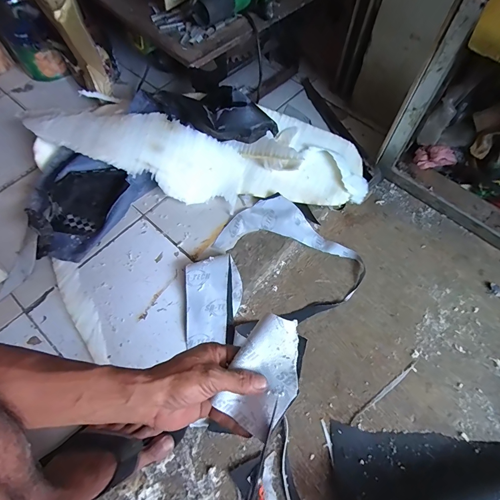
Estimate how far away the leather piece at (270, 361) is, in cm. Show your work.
Endpoints: (295, 322), (232, 418)
Actual size: about 13.0 cm
Apparent size = sqrt((295 - 232)^2 + (418 - 322)^2) = 115 px
Focal length: about 320 px
Depth = focal length * actual size / apparent size = 320 * 13.0 / 115 = 36.2 cm
